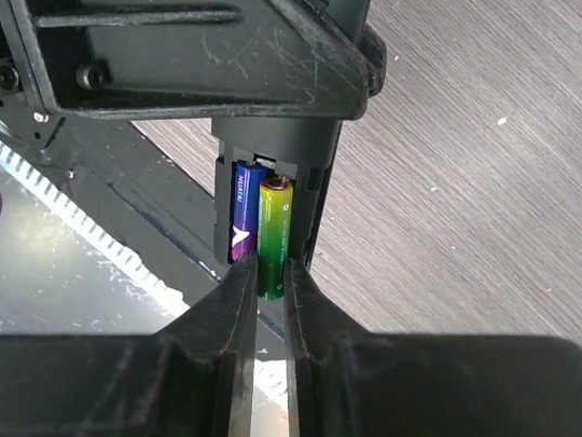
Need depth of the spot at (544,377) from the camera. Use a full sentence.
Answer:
The spot at (544,377) appears at a camera distance of 1.3 in.
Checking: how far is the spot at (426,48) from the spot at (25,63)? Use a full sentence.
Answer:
The segment joining the spot at (426,48) and the spot at (25,63) has a length of 9.3 in.
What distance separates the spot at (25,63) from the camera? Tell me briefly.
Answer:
The depth of the spot at (25,63) is 3.9 in.
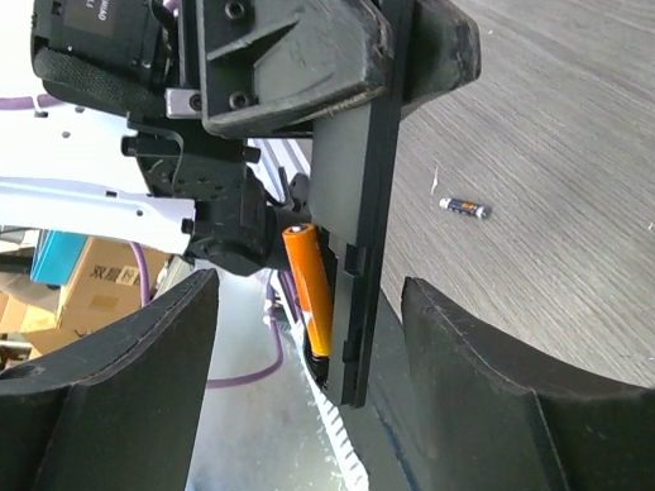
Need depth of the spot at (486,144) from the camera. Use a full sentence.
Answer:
The spot at (486,144) appears at a camera distance of 14.5 in.
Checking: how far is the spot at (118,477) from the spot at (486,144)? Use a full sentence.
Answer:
The segment joining the spot at (118,477) and the spot at (486,144) has a length of 13.7 in.
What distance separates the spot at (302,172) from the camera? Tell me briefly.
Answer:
The depth of the spot at (302,172) is 22.2 in.
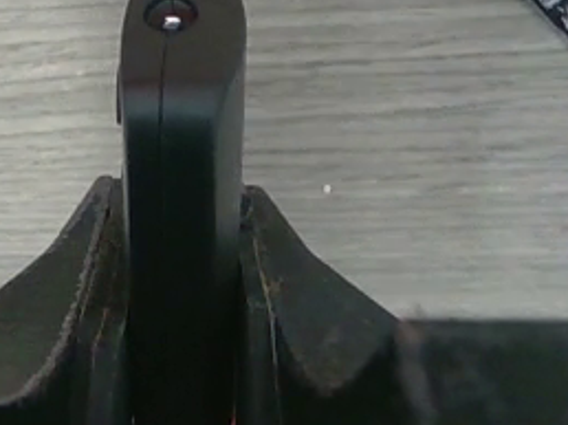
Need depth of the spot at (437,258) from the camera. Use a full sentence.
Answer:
The spot at (437,258) appears at a camera distance of 6.9 in.
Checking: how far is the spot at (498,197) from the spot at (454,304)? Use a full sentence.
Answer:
The segment joining the spot at (498,197) and the spot at (454,304) has a length of 1.0 in.
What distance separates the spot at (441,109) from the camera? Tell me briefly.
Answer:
The depth of the spot at (441,109) is 6.5 in.
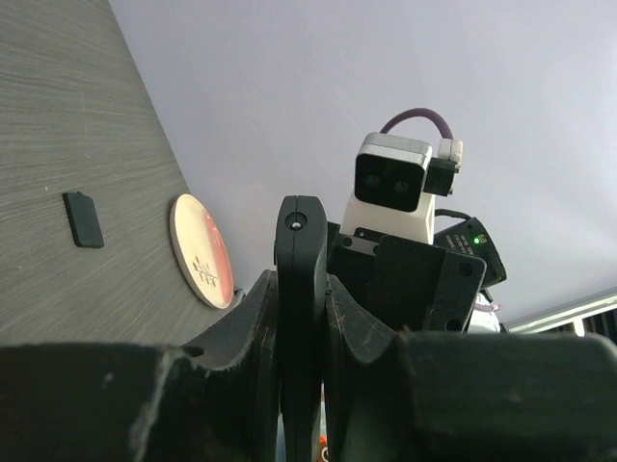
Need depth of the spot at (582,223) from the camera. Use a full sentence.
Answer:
The spot at (582,223) appears at a camera distance of 31.3 in.
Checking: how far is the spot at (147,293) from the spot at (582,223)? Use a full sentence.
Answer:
The segment joining the spot at (147,293) and the spot at (582,223) has a length of 33.5 in.
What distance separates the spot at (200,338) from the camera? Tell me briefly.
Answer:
The depth of the spot at (200,338) is 3.2 in.
